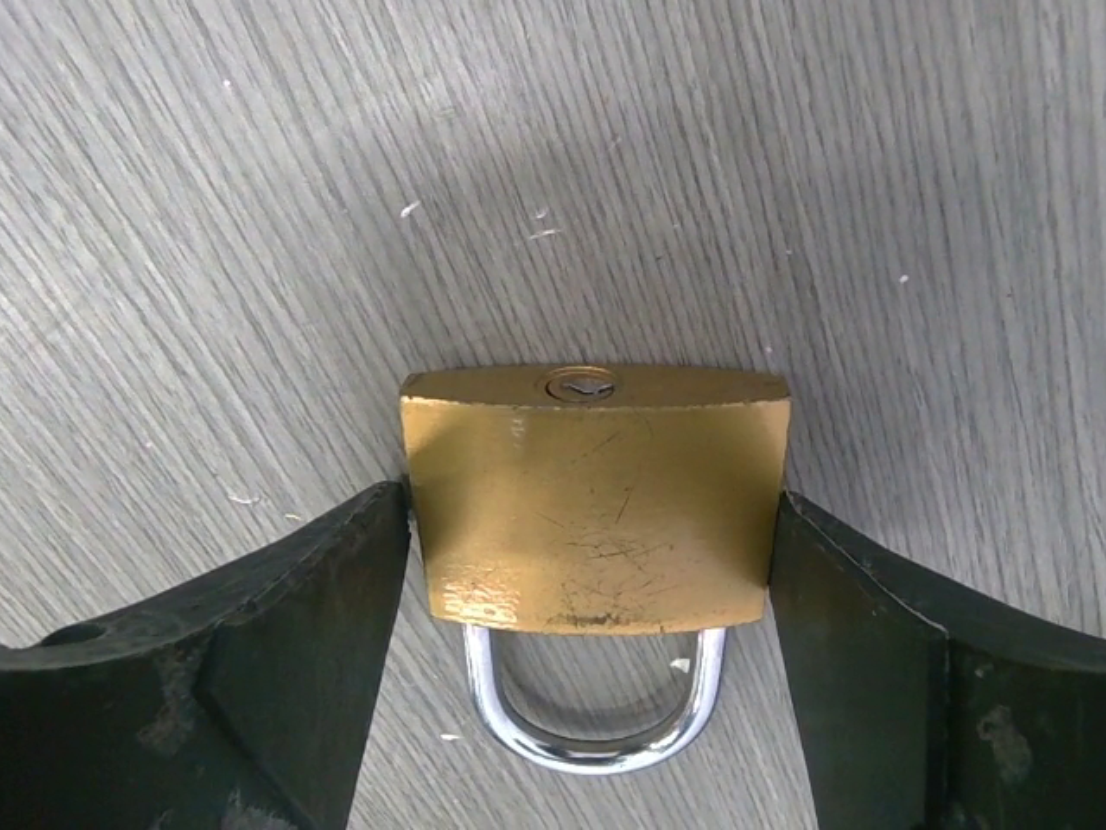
true width of the padlock	0.064 meters
